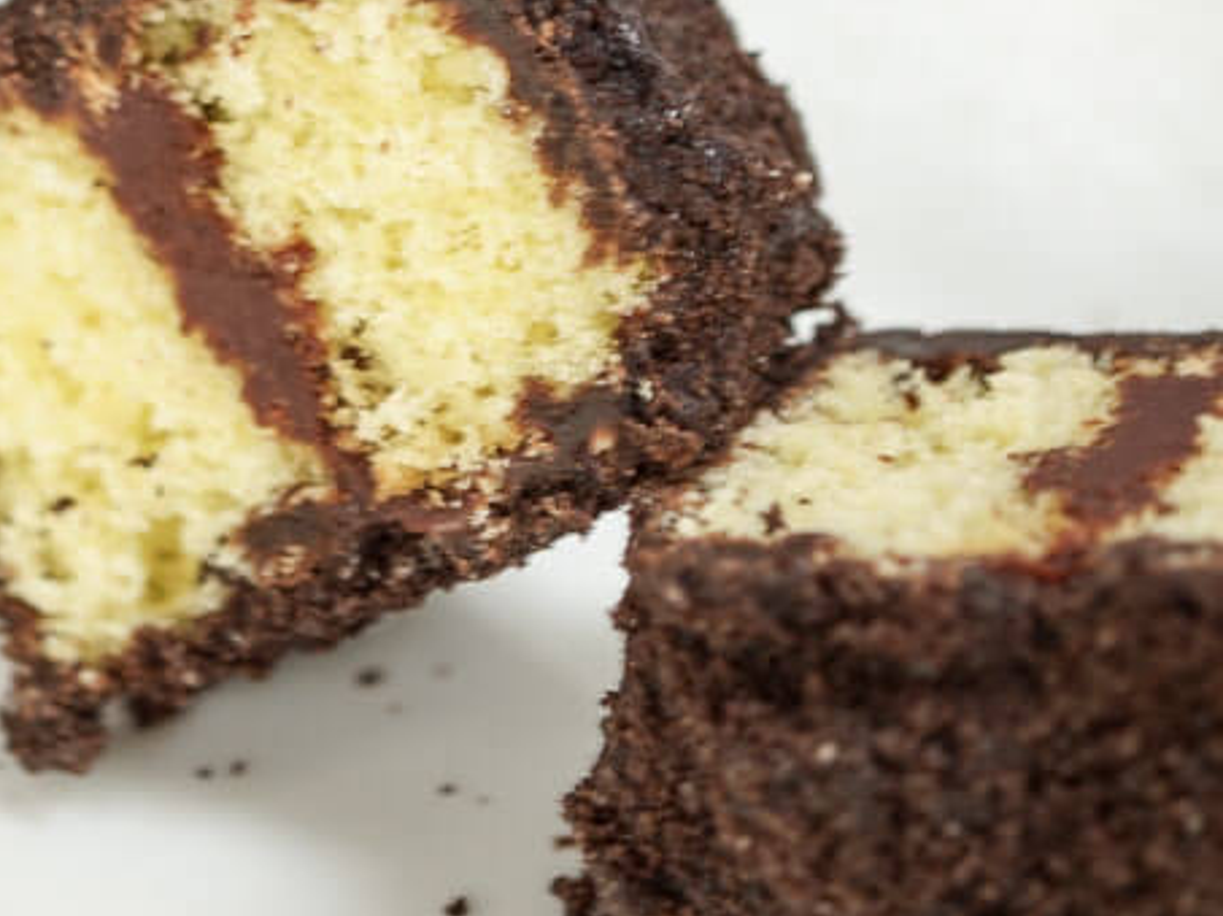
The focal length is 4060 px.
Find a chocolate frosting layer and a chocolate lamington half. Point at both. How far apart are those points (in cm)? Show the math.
Chocolate frosting layer: at (211, 258), depth ≈ 24.9 cm
Chocolate lamington half: at (303, 249), depth ≈ 24.6 cm
Difference across the image ≈ 0.6 cm
Depth difference = 24.9 - 24.6 = 0.3 cm
Straight-line distance = sqrt(difference across the image^2 + depth difference^2) = sqrt(0.6^2 + 0.3^2) = 0.7 cm
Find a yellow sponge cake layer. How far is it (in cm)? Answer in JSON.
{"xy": [406, 212], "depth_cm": 24.3}
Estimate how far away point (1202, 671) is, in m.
0.22
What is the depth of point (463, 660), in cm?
26.6
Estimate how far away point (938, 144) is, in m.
0.30
